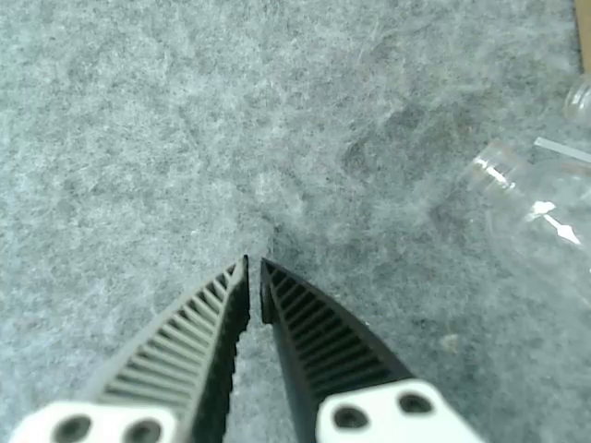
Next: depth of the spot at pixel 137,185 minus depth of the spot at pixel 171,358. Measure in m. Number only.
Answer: 0.061
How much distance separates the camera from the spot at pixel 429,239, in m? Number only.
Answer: 0.145
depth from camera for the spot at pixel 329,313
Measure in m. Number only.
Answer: 0.105
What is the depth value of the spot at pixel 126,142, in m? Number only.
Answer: 0.155
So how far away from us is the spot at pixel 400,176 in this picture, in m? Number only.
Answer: 0.149
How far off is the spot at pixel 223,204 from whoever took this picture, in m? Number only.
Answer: 0.149
